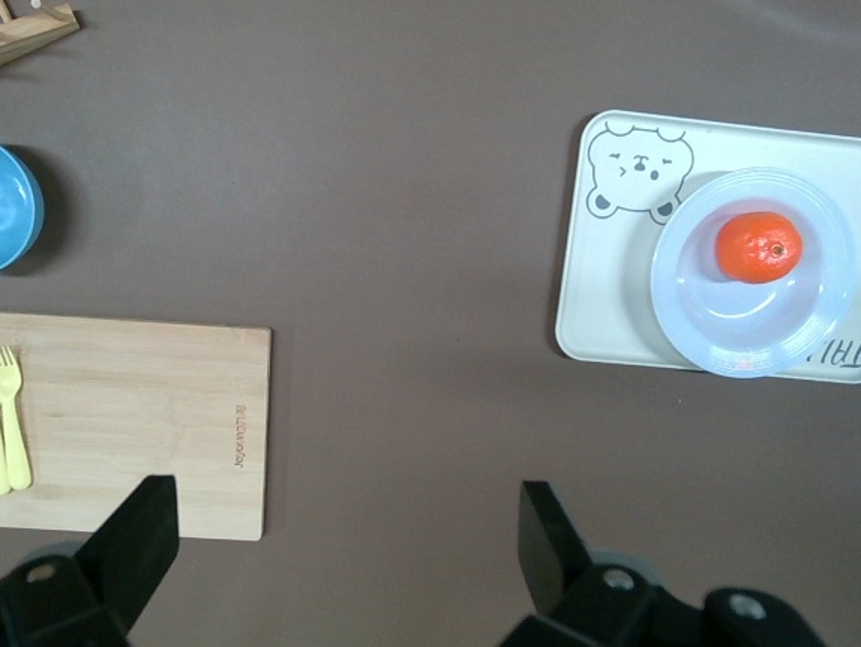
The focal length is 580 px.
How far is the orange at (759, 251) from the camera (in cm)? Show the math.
Actual span ≈ 7.1 cm
Endpoints: (759, 212), (759, 282)
Span in pixels = 282 - 212 = 70 px
Depth = focal length × actual span / span in pixels = 580 × 7.1 / 70 = 58.8 cm
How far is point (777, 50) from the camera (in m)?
0.606
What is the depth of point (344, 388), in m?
0.635
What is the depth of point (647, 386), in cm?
64.7
